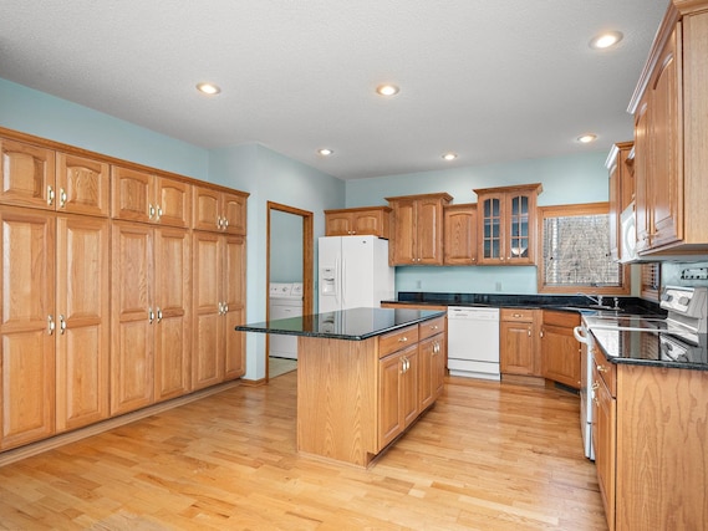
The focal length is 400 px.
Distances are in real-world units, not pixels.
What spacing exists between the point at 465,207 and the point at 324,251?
6.43 ft

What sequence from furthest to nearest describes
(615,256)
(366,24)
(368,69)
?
(615,256), (368,69), (366,24)

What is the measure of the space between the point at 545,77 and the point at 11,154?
3.64 m

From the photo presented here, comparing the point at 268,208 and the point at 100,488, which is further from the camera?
the point at 268,208

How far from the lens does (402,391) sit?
288 centimetres

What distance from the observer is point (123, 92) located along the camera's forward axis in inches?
128

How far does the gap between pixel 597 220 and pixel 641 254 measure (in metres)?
2.59

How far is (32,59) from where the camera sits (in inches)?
109

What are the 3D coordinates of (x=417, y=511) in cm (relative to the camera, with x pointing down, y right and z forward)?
(128, 33, 207)

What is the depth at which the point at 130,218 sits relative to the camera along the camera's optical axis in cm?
337

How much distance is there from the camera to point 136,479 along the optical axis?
8.08 feet

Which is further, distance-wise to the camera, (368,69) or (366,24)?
(368,69)

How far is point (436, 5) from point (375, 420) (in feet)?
7.92

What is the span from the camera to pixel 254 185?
454cm

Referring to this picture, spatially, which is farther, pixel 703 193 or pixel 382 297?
pixel 382 297

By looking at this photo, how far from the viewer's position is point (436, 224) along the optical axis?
526cm

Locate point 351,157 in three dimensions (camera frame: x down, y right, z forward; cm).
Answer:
(-134, -3, 498)

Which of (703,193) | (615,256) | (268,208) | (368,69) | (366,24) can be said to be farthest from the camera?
(268,208)

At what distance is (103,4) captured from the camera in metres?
2.19

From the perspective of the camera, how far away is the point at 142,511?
2127mm

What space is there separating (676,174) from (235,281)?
3.87m

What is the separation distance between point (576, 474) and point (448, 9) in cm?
281

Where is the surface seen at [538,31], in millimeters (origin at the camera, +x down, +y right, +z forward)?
(-1379, 1088, 2335)
